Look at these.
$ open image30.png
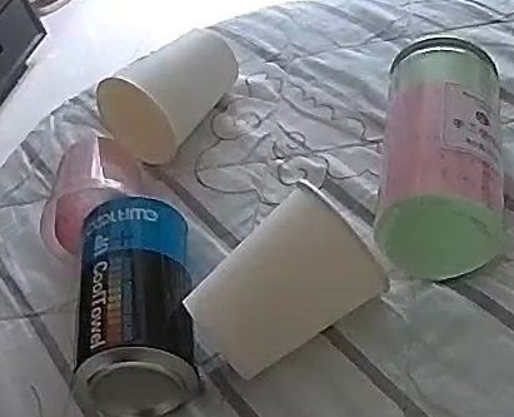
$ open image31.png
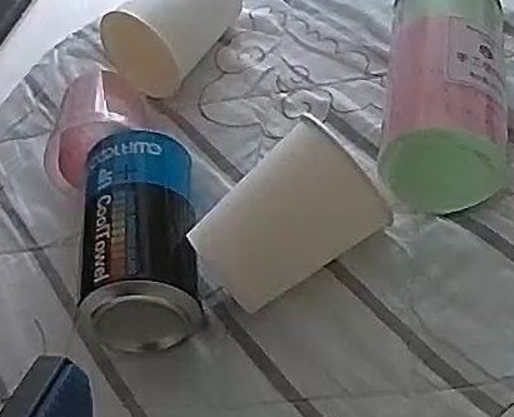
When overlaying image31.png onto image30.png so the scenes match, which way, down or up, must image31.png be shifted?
down
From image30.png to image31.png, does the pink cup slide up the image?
yes
